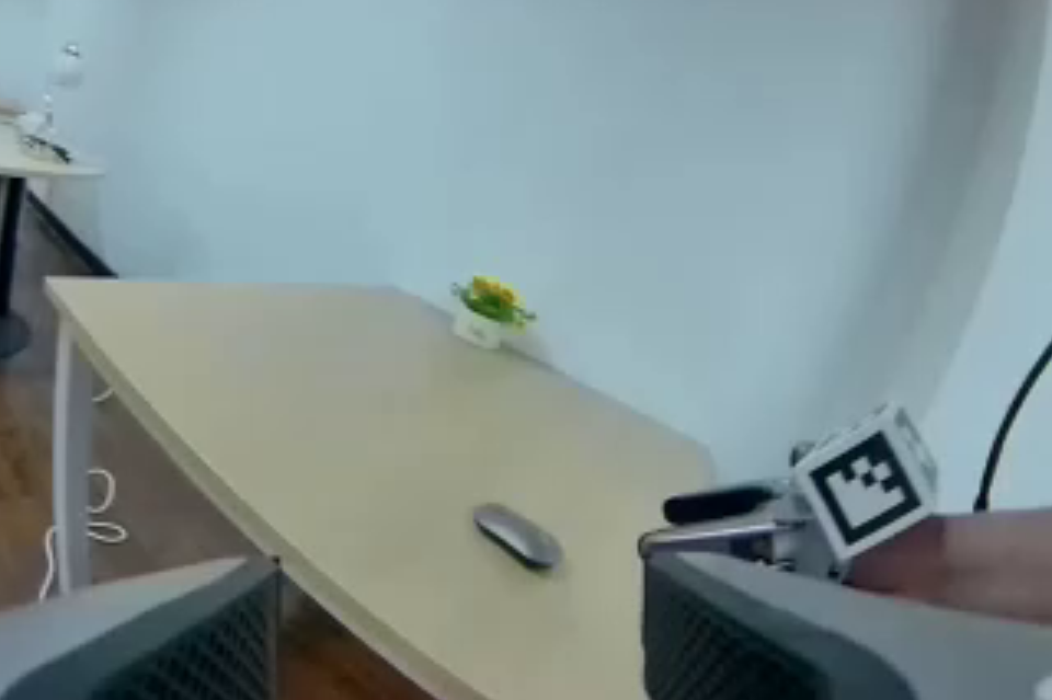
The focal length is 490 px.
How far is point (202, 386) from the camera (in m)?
0.584
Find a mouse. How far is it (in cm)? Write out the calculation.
Position in the image: (517, 534)
Edge pixels: (474, 508), (556, 563)
Span in pixels = sqrt((556 - 474)**2 + (563 - 508)**2) = 99 px
Physical span ~ 10.9 cm
Depth = focal length * physical span / span in pixels = 490 * 10.9 / 99 = 53.9 cm
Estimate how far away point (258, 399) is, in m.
0.612
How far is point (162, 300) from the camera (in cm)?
75.8
